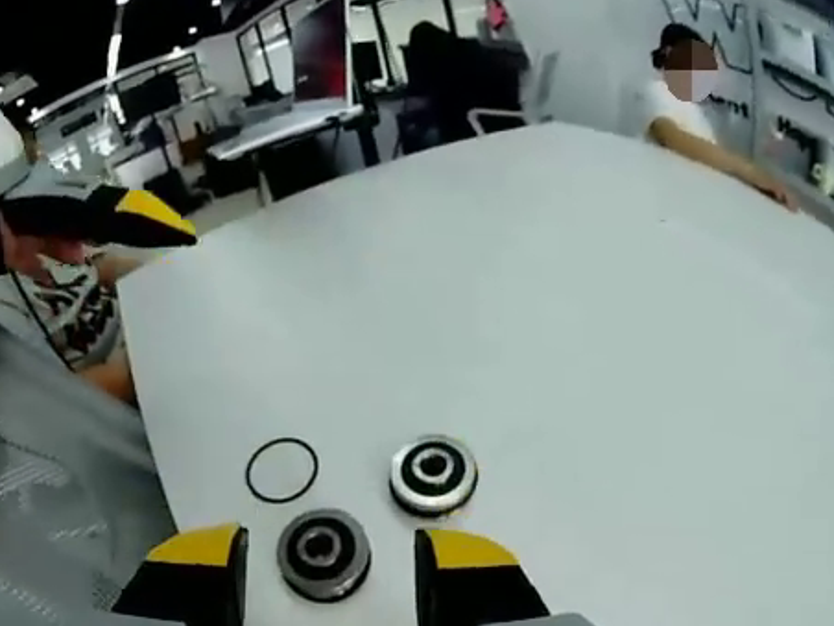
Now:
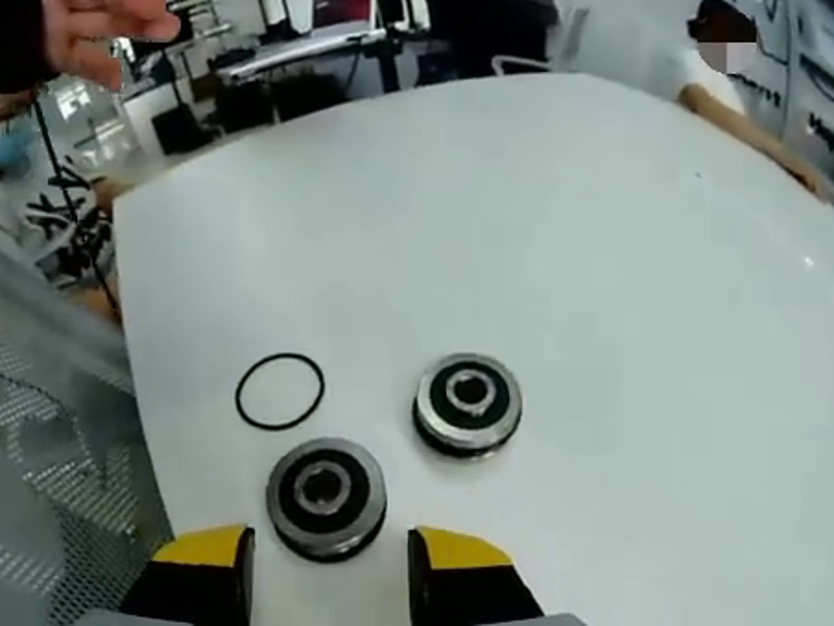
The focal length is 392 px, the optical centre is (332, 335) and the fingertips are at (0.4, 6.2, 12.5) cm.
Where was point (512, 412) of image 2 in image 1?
[467, 480]
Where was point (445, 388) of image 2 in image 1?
[412, 466]
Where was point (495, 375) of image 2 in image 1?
[454, 452]
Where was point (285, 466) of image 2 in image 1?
[289, 532]
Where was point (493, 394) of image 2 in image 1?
[452, 467]
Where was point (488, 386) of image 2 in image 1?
[447, 461]
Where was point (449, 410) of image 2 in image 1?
[416, 483]
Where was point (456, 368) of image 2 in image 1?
[422, 448]
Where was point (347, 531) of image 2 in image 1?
[341, 577]
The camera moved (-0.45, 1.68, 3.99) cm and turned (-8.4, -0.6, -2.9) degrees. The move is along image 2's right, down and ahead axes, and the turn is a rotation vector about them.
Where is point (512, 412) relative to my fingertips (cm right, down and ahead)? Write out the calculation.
In image 1: (467, 480)
Lens distortion: large, but it has little effect on this depth
Corrected for the turn = (467, 480) rotated by (8.4, 0.6, 2.9) degrees = (460, 424)
Parallax in x = 460 − 512 = -52 px
Pixels from centre = 460 − 332 = 128 px
Depth = (focal length × move right − pixels from centre × move ahead) / parallax = (392 × (-0.45) − 128 × 3.99) / (-52) = (-176.4 − 510.72) / (-52) = -687.12 / (-52) = 13.2 cm
Right of the camera ≈ 6.6 cm
Down from the camera ≈ 2.8 cm
From the fingertips = (right, down, depth) − fingertips = (6.6, 2.8, 13.2) − (0.4, 6.2, 12.5) = (6.2, -3.4, 0.7) cm
Between the fingers? no
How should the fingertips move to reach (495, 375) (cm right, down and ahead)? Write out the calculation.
In image 1: (454, 452)
Lens distortion: small
Corrected for the turn = (454, 452) rotated by (8.4, 0.6, 2.9) degrees = (450, 398)
Parallax in x = 450 − 495 = -45 px
Pixels from centre = 450 − 332 = 118 px
Depth = (focal length × move right − pixels from centre × move ahead) / parallax = (392 × (-0.45) − 118 × 3.99) / (-45) = (-176.4 − 470.82) / (-45) = -647.22 / (-45) = 14.4 cm
Right of the camera ≈ 6.4 cm
Down from the camera ≈ 1.6 cm
From the fingertips = (right, down, depth) − fingertips = (6.4, 1.6, 14.4) − (0.4, 6.2, 12.5) = (6.0, -4.6, 1.9) cm
Between the fingers? no
